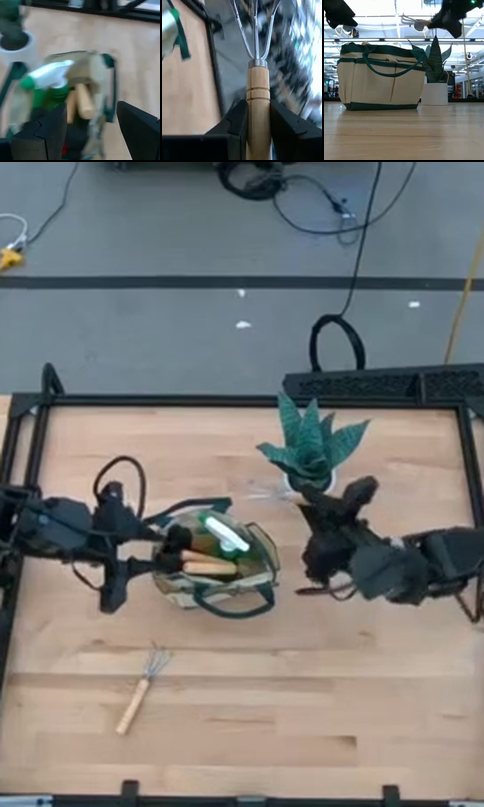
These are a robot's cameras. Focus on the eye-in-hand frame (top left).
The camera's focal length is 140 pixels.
[request] Checking: how far is the green spray bottle at x=45, y=84 from my camera right now, in centimeters?
[reply] The depth is 20.0 cm.
[request] Checking: how far is the surface at x=133, y=73 from my camera right now, in centimeters?
[reply] The depth is 42.5 cm.
[request] Checking: how far is the surface at x=31, y=57 from my camera right now, in centimeters?
[reply] The depth is 37.9 cm.
[request] Checking: how far is the surface at x=151, y=125 from my camera right now, in centimeters?
[reply] The depth is 6.7 cm.
[request] Checking: how far is the surface at x=70, y=15 from my camera right now, in centimeters?
[reply] The depth is 59.8 cm.
[request] Checking: how far is the surface at x=123, y=74 from my camera right now, in centimeters?
[reply] The depth is 41.7 cm.
